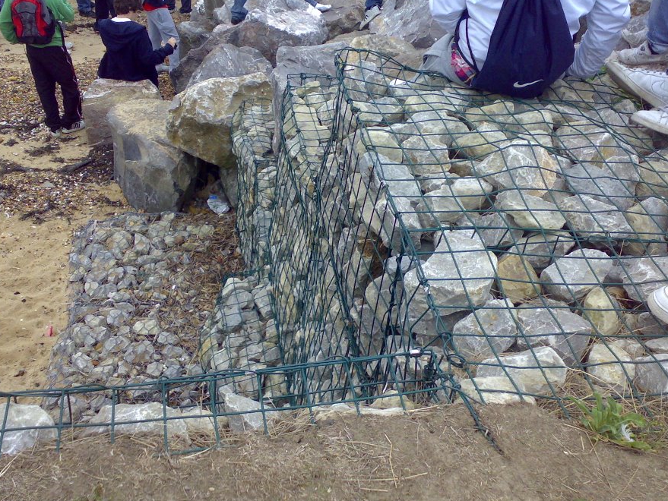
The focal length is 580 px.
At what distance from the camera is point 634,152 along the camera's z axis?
2958 mm

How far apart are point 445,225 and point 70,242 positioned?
3.65m

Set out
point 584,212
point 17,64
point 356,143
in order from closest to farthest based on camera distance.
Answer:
point 584,212 → point 356,143 → point 17,64

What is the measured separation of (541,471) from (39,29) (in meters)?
6.01

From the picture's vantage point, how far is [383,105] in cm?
330

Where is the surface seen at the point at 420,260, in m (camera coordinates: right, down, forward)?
(0.35, 0.04, 2.36)

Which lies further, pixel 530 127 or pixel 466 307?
pixel 530 127

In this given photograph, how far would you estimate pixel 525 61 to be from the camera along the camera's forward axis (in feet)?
10.1

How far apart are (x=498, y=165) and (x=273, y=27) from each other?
459cm

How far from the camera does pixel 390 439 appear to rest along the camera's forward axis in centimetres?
167

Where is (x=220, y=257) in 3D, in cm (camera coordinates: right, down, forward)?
(-94, 6, 476)

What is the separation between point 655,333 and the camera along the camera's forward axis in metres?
2.15

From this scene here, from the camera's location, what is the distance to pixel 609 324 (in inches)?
85.9

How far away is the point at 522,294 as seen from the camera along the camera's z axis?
7.58ft

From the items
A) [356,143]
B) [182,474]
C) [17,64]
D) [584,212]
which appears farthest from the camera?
[17,64]

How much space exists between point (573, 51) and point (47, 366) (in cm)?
376

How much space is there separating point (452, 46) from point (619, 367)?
7.08ft

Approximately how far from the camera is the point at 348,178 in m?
2.99

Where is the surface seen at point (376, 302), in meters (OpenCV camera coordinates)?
(0.18, 0.22, 2.46)

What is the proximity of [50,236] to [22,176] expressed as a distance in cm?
114

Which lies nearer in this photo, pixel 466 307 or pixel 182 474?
pixel 182 474

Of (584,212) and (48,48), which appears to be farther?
(48,48)

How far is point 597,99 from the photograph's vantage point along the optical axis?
3.51 m
